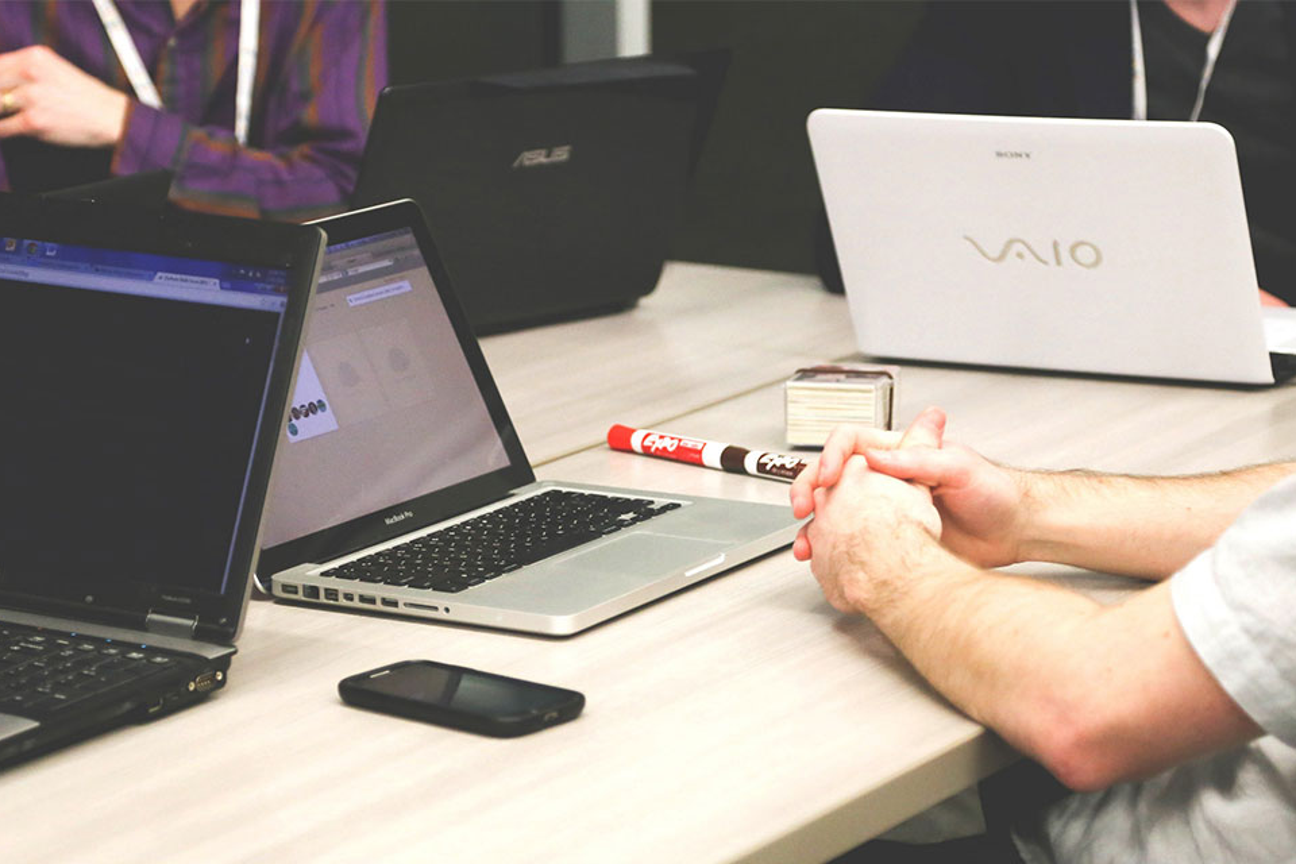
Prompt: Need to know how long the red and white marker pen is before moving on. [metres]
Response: approx. 0.14 m

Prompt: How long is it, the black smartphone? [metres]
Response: approx. 0.13 m

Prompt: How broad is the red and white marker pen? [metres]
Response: approx. 0.02 m

